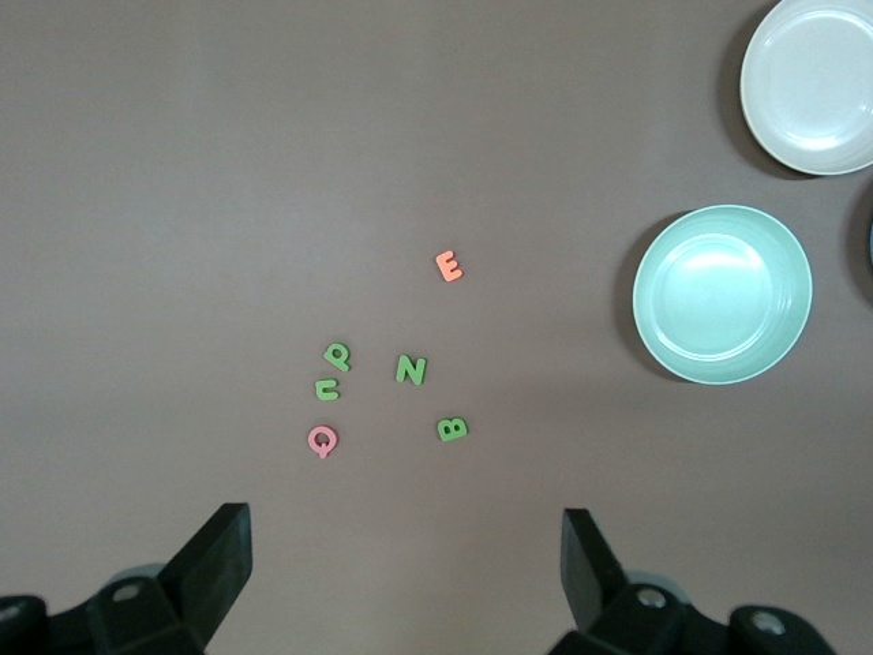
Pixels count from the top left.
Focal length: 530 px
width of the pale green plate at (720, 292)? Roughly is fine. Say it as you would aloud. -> one hundred ninety-six millimetres
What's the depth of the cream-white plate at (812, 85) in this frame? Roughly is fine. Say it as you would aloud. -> five hundred seventy-one millimetres
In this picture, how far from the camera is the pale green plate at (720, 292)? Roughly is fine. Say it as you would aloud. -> five hundred ninety-nine millimetres
